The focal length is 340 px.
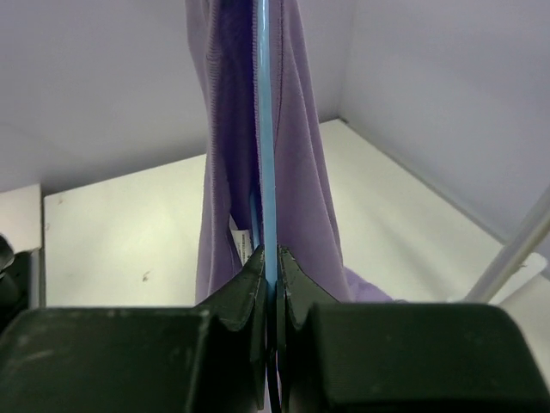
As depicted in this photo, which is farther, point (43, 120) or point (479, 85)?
point (43, 120)

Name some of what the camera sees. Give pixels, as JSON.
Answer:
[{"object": "hanger", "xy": [265, 129]}]

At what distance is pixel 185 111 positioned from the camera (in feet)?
2.371

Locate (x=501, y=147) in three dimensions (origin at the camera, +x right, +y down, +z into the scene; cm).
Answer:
(38.3, -9.6, 55.8)

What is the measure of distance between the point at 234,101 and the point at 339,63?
30.36 inches

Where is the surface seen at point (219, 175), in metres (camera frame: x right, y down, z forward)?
(-0.025, -0.014, 0.160)

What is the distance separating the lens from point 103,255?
21.63 inches

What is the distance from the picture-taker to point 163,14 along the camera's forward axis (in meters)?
0.594

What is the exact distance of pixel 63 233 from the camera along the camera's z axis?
584 millimetres

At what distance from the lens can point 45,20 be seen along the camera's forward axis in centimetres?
52.3

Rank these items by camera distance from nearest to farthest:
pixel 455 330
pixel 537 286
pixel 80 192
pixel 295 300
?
pixel 455 330 → pixel 295 300 → pixel 537 286 → pixel 80 192

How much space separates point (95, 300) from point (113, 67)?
1.334 feet

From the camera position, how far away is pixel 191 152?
791mm

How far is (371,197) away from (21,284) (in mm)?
610

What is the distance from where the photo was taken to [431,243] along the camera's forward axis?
0.579 meters

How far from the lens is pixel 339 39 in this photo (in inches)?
31.22

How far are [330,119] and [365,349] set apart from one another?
37.54 inches

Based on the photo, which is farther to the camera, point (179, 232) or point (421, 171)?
point (421, 171)
